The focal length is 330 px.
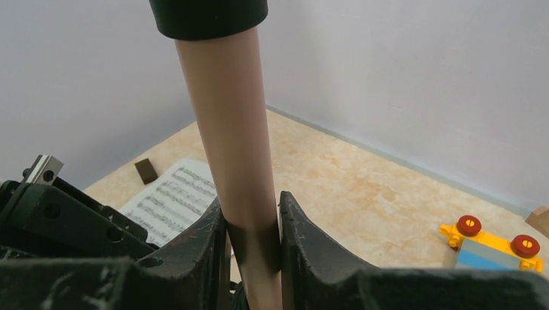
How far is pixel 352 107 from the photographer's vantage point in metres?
0.666

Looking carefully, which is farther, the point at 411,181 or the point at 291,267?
the point at 411,181

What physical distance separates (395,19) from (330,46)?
0.453ft

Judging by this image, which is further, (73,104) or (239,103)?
(73,104)

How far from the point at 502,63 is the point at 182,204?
54.1 cm

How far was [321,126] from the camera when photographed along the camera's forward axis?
749 mm

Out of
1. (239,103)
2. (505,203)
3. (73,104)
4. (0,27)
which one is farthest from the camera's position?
(73,104)

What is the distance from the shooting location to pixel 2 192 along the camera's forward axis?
5.77 inches

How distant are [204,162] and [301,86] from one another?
27.6 centimetres

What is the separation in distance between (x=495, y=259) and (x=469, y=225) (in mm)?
49

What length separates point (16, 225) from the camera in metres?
0.137

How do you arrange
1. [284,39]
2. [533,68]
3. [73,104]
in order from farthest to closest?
[284,39] > [73,104] > [533,68]

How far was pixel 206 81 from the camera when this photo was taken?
7.9cm

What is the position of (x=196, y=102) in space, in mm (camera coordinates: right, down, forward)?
(-21, -14, 85)

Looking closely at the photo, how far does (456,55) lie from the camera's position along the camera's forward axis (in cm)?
49.0

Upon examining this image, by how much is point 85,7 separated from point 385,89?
1.814 ft

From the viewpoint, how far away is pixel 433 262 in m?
0.460

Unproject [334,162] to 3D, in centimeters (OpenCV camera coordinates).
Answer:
(11.6, 1.5, 63.2)

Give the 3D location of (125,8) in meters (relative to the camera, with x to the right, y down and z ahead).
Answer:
(-0.285, -0.280, 0.611)

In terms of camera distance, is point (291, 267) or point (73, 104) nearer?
point (291, 267)

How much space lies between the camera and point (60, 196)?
15.1 cm

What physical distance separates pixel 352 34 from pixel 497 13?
0.717 feet

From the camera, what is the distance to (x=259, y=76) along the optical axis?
0.085 meters
